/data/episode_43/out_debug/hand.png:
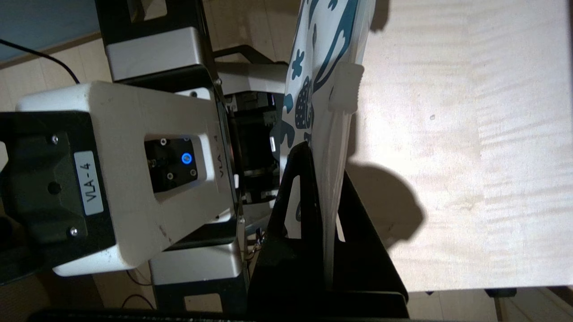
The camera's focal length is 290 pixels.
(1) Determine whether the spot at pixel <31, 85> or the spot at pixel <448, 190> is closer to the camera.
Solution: the spot at pixel <448, 190>
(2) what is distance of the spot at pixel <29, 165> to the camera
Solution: 17.9 cm
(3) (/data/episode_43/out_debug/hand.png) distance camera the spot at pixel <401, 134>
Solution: 28.3 cm
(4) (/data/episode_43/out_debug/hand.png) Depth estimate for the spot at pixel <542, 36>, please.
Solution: 25.3 cm
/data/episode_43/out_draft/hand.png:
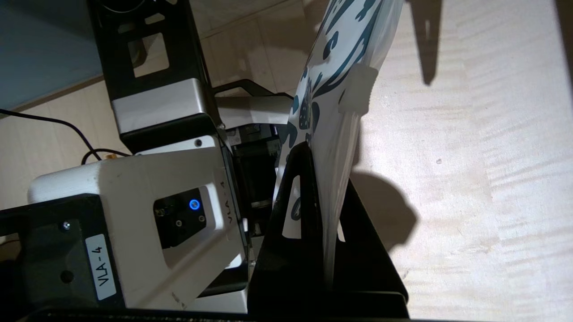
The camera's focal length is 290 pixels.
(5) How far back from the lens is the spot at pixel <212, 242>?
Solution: 34.6 cm
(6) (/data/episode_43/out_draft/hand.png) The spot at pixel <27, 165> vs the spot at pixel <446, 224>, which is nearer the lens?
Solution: the spot at pixel <446, 224>
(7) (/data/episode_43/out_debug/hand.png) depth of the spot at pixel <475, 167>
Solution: 27.3 cm
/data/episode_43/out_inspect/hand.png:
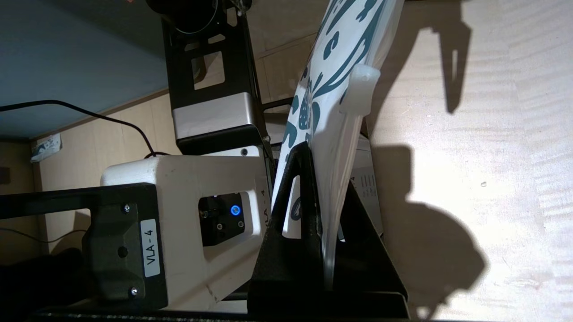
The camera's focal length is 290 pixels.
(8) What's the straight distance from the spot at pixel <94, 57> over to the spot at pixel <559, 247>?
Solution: 128.8 cm
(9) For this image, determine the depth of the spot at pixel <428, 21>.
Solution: 28.5 cm
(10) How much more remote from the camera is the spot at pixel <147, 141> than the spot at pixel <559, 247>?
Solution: 119.7 cm
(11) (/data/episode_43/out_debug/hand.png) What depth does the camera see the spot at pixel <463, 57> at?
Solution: 26.6 cm
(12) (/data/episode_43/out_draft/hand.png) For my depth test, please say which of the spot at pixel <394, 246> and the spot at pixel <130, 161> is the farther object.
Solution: the spot at pixel <394, 246>
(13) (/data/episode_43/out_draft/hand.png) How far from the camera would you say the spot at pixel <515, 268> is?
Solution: 26.5 cm
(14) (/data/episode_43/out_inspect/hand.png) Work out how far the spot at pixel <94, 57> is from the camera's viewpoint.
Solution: 102.8 cm
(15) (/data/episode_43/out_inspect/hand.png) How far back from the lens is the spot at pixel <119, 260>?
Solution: 20.5 cm
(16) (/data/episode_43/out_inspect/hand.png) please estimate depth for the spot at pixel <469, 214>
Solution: 26.5 cm
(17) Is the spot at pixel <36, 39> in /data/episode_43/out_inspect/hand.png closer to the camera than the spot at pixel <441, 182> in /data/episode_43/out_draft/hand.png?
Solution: no
